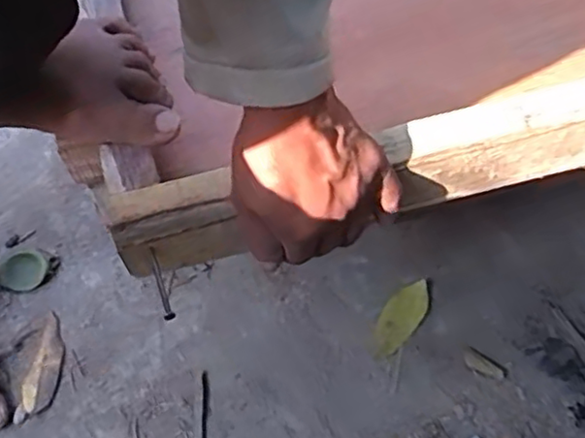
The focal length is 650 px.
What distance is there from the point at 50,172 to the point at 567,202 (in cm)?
70.5

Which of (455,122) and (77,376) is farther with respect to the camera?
(77,376)

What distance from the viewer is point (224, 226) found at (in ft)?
1.48

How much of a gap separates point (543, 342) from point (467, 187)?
14.71 inches

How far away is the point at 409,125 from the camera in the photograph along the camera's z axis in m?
0.47

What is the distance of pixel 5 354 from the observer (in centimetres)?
75.4

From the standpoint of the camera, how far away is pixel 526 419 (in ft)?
2.46

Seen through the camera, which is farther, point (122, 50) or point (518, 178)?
point (518, 178)

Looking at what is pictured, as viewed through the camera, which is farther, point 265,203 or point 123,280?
point 123,280

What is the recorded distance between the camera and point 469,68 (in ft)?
1.90

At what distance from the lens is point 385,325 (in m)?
0.80

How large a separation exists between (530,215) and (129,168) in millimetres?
612

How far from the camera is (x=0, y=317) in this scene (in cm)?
78.3

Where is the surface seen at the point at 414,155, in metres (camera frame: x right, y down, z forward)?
(0.085, -0.045, 0.462)

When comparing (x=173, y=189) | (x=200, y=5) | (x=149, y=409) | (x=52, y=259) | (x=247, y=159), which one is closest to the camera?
(x=200, y=5)

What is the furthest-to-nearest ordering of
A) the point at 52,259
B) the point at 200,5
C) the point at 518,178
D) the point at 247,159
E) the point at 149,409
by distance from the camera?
the point at 52,259 → the point at 149,409 → the point at 518,178 → the point at 247,159 → the point at 200,5

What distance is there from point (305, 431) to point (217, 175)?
39.7 centimetres

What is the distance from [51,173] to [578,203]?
2.355 ft

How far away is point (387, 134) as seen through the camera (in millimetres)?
469

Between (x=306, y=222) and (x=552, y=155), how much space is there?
0.703 ft

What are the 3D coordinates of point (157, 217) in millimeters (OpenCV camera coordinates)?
(-92, -1, 439)

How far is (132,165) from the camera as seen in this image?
45.8cm

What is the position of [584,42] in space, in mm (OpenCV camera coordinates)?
(261, -159, 596)
